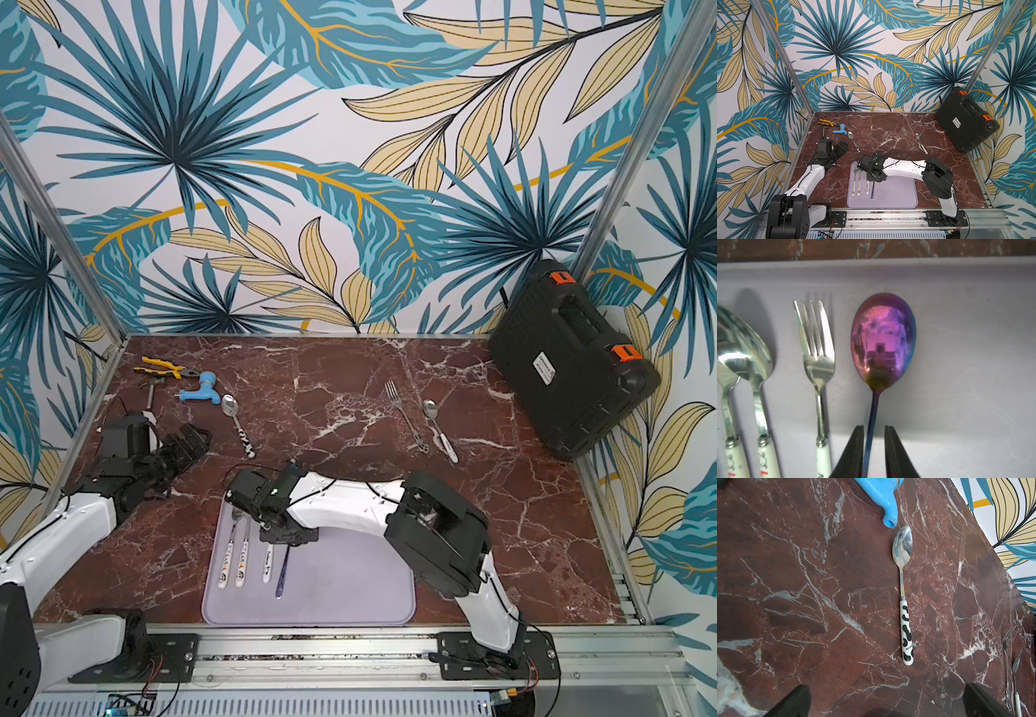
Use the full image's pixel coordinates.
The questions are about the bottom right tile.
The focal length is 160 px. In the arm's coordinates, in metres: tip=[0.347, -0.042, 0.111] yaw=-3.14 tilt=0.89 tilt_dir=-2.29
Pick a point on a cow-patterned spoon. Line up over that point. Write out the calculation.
Cow-patterned spoon: at (906, 630)
Spot straight below the gripper: (829, 662)
Error right in the picture: about 0.097 m
Error up in the picture: about 0.030 m
Picture right, in the arm's axes = (cos(yaw), sin(yaw)) = (cos(-3.14), sin(-3.14)) = (-1.000, -0.002)
Picture up, in the arm's axes = (-sin(yaw), cos(yaw)) = (0.002, -1.000)
Move = error right * picture right + error up * picture up = 0.097 * (-1.000, -0.002) + 0.030 * (0.002, -1.000) = (-0.097, -0.030) m
Target = tip + move = (0.347, -0.042) + (-0.097, -0.030) = (0.250, -0.072) m
Length of the move = sqrt((-0.097)^2 + (-0.030)^2) = 0.102 m
Already lined up (within 0.02 m)? 0.102 >= 0.02, so no
